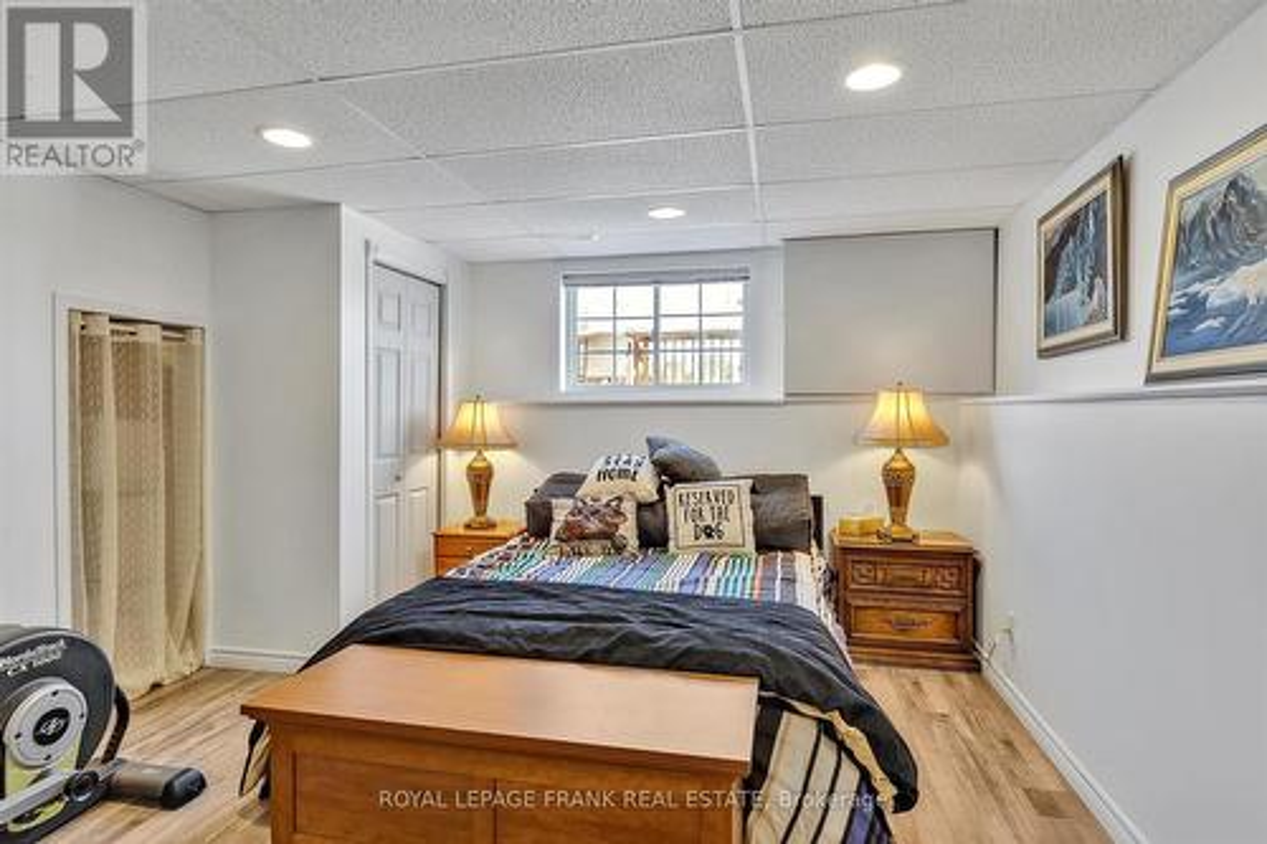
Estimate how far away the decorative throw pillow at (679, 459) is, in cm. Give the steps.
Endpoints: (649, 459), (715, 460)
Physical span ~ 33.9 cm
Span in the image = sqrt((715 - 649)**2 + (460 - 459)**2) = 66 px
Focal length ~ 670 px
Distance from the camera = focal length * physical span / span in the image = 670 * 33.9 / 66 = 344.1 cm
